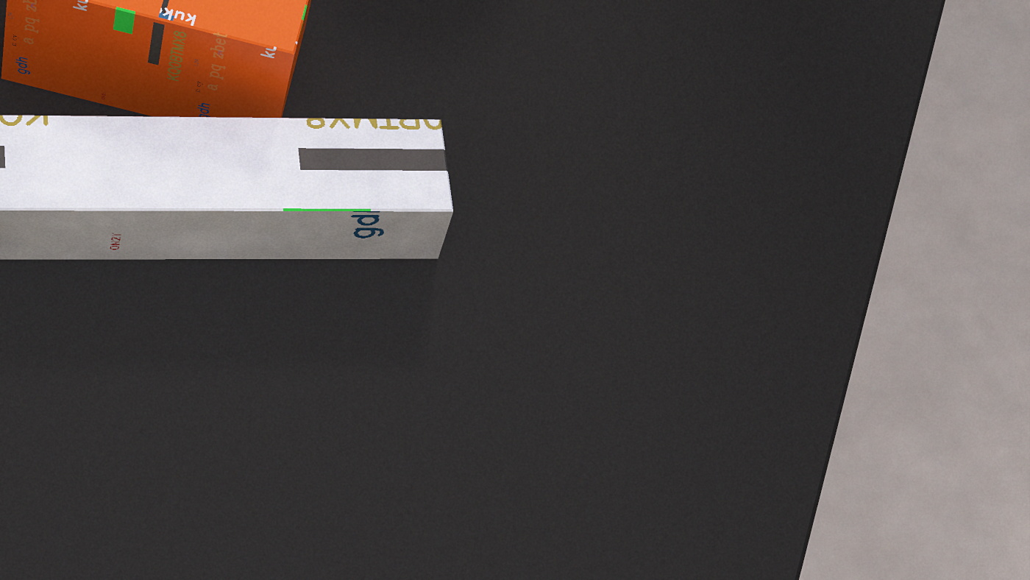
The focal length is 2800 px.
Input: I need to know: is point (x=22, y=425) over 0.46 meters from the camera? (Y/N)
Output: Y
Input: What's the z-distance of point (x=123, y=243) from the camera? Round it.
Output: 1.15 meters
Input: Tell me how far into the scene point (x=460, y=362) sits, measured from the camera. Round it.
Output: 1.17 meters
